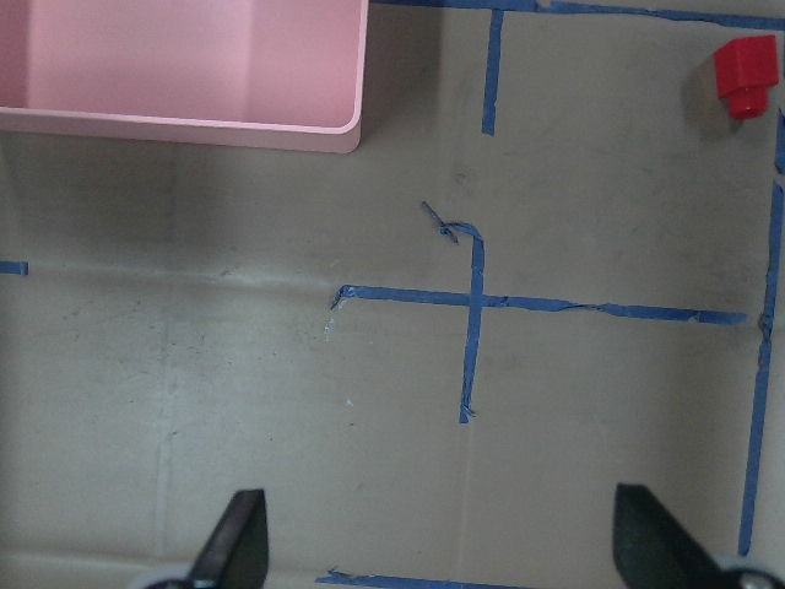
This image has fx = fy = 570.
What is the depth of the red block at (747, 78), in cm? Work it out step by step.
Actual span ≈ 6.0 cm
Endpoints: (744, 37), (751, 118)
Apparent span = √((751 − 744)² + (118 − 37)²) = 81 px
Distance from the camera = focal length × actual span ÷ apparent span = 570 × 6.0 ÷ 81 = 42.2 cm
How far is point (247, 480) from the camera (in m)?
0.478
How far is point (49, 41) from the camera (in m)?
0.467
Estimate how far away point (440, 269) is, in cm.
47.0
